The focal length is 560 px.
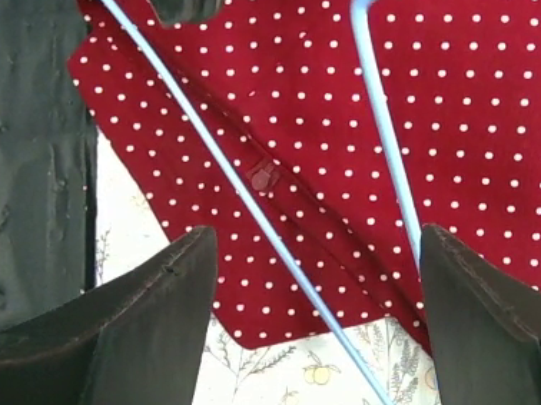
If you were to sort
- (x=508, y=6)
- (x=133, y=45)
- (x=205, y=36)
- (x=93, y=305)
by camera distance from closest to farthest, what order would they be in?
1. (x=93, y=305)
2. (x=508, y=6)
3. (x=205, y=36)
4. (x=133, y=45)

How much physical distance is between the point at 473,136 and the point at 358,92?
0.06m

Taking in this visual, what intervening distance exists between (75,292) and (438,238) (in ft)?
0.75

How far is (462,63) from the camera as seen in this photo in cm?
24.0

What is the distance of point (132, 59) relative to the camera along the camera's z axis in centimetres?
29.9

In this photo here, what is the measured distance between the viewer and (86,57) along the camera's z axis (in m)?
0.30

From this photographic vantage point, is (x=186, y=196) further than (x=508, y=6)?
Yes

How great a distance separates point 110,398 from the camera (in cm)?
8.1

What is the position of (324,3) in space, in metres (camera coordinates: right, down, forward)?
(0.025, -0.092, 0.254)

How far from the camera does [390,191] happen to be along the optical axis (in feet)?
0.85

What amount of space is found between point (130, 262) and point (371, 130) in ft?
0.47

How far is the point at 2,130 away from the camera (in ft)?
1.03

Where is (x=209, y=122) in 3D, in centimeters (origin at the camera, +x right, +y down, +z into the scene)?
(-3.1, -4.1, 29.0)

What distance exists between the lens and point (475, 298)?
3.73 inches

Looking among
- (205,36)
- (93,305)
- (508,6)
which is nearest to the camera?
(93,305)

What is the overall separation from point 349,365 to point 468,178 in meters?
0.12

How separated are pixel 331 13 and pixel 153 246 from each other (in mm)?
150

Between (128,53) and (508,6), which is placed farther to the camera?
(128,53)

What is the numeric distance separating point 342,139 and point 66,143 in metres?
0.15

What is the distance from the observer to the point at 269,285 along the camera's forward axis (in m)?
0.28

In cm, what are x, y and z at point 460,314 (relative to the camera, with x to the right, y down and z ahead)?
(3.6, 2.1, 10.5)

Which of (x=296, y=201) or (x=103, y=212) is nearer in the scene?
(x=296, y=201)

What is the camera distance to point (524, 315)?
0.278ft
